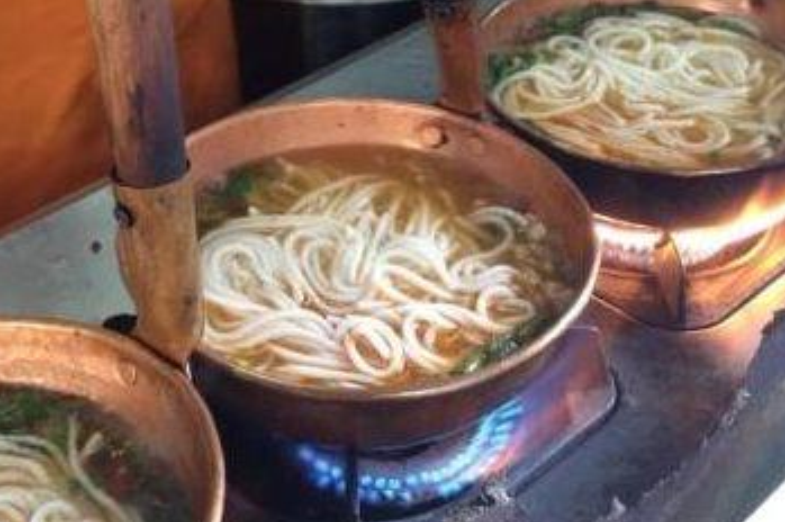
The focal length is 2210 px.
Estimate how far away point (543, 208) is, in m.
1.018
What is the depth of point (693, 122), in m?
1.142
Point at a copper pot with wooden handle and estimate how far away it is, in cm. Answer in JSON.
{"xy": [455, 37], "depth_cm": 103.4}
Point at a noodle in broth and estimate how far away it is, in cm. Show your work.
Position in the image: (372, 271)
Endpoints: (205, 262), (565, 280)
Size in the image = sqrt((565 - 205)^2 + (280 - 262)^2) = 360 px
True size ≈ 16.4 cm
Depth = focal length * true size / size in the image = 2210 * 16.4 / 360 = 100.7 cm
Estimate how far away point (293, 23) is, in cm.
167.3
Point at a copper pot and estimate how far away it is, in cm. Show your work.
Position in the image: (419, 140)
Endpoints: (338, 442), (446, 113)
Size in the image = sqrt((446 - 338)^2 + (442 - 113)^2) = 346 px
True size ≈ 15.6 cm
Depth = focal length * true size / size in the image = 2210 * 15.6 / 346 = 99.6 cm
